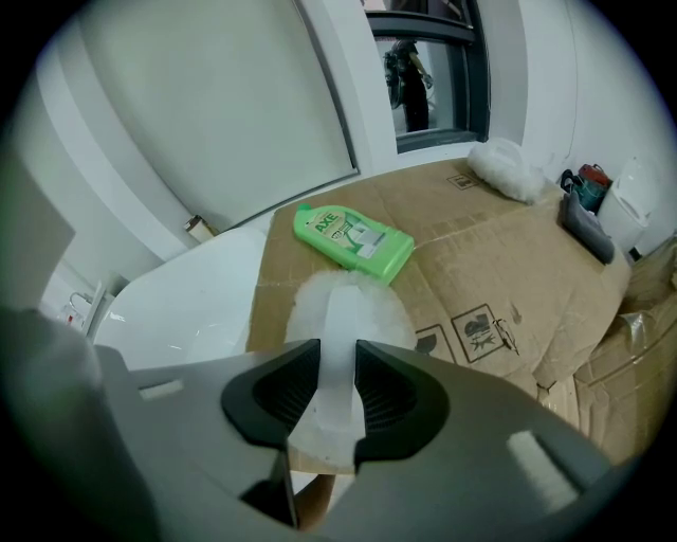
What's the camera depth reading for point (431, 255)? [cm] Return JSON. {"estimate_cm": 20.4}
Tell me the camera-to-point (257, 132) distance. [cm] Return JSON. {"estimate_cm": 45.4}
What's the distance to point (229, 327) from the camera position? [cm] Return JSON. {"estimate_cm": 50.9}
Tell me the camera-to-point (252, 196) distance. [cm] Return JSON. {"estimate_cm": 63.9}
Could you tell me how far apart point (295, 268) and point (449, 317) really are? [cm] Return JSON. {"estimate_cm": 22.8}
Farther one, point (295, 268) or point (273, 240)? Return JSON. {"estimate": "point (273, 240)"}
